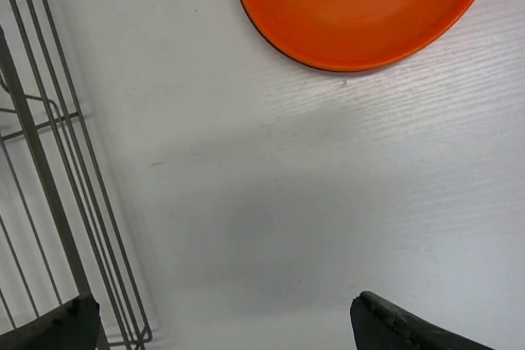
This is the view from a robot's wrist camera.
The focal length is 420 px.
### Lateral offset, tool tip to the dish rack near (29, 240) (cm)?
Left 17.4 cm

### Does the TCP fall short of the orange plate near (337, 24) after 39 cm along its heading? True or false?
False

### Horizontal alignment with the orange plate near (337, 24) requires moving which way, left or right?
Right

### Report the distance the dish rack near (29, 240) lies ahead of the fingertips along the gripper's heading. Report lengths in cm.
Roughly 16.2 cm

